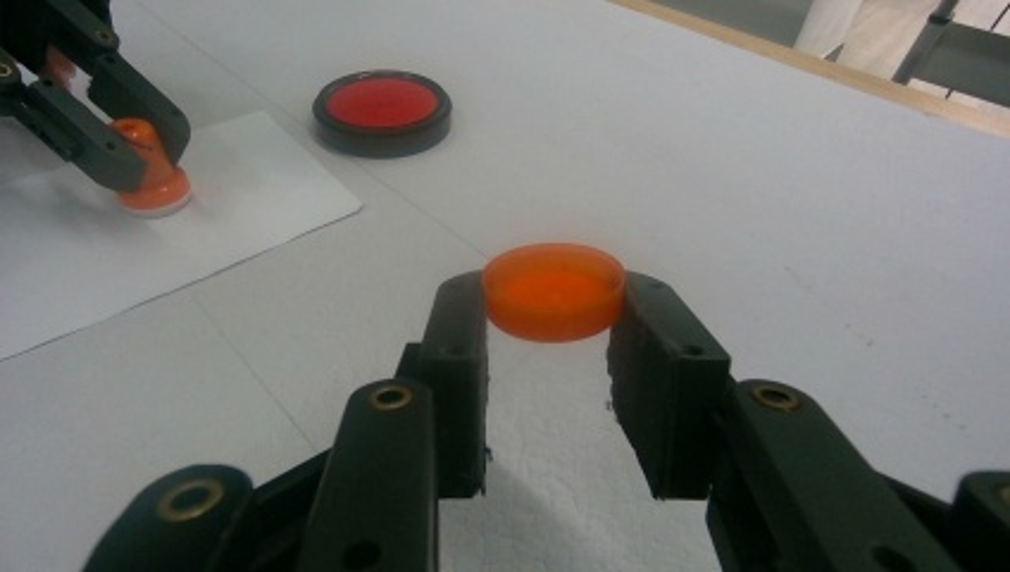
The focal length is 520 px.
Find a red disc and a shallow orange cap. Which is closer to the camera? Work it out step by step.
Red disc: pixel (379, 101), depth: about 26.2 cm
Shallow orange cap: pixel (158, 196), depth: about 20.4 cm
Compare the depths: 20.4 < 26.2
Answer: shallow orange cap
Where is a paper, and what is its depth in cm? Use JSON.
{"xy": [94, 258], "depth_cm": 19.0}
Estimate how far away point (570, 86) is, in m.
0.314
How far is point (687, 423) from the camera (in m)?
0.073
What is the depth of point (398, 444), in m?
0.060
